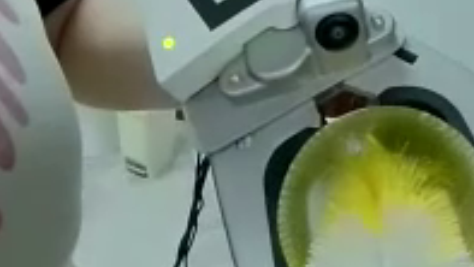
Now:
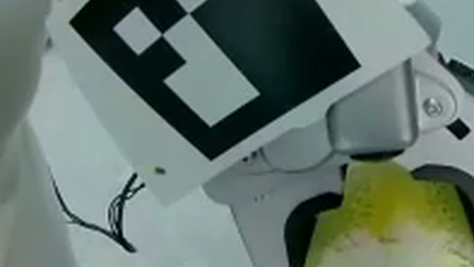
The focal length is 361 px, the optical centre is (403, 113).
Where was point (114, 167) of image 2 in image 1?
out of view
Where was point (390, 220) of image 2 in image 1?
moved
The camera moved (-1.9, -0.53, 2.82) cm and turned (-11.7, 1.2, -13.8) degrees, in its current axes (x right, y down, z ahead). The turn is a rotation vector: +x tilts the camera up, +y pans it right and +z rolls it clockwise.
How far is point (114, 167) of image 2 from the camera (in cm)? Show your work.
In image 1: out of view, so can't triangulate
Estimated depth ≈ 109.9 cm
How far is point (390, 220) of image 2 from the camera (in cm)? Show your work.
In image 1: it moved, so can't triangulate
Estimated depth ≈ 12.6 cm
